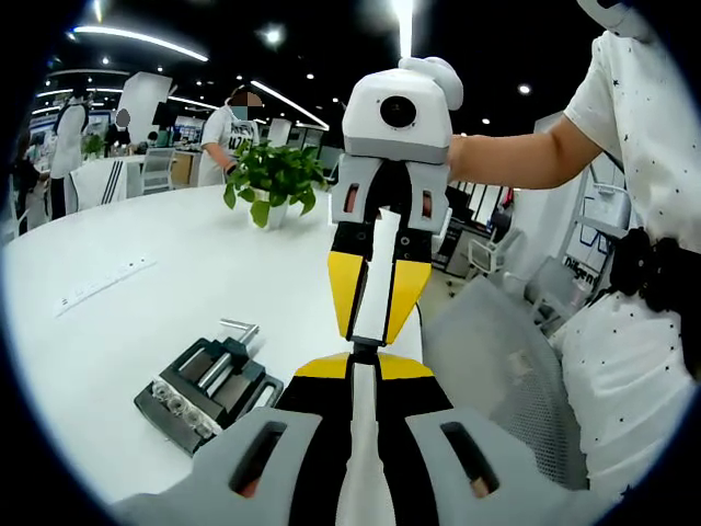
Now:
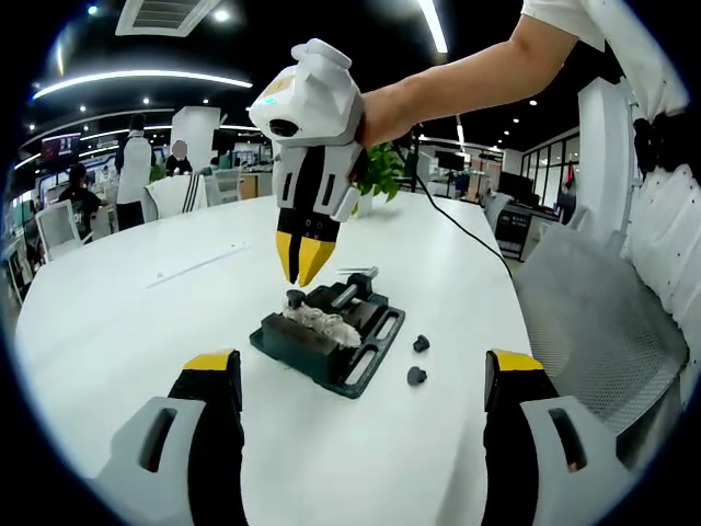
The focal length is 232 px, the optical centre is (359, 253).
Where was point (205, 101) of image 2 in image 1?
[159, 69]
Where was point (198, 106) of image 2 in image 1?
[152, 74]
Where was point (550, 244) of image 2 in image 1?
[474, 302]
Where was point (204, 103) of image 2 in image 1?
[158, 71]
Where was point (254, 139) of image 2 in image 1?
[199, 115]
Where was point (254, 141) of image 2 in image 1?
[199, 117]
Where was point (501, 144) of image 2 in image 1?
hidden
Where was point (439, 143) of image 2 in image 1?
hidden
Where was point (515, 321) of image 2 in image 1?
hidden
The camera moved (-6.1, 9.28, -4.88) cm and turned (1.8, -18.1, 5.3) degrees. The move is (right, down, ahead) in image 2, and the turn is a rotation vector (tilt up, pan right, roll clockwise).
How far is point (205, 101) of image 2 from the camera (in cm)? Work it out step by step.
Match in image 1: (159, 69)
Lens distortion: too large to triangulate
Depth ≈ 376.5 cm
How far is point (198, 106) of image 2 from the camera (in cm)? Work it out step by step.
Match in image 1: (152, 74)
Lens distortion: too large to triangulate
Depth ≈ 379.9 cm
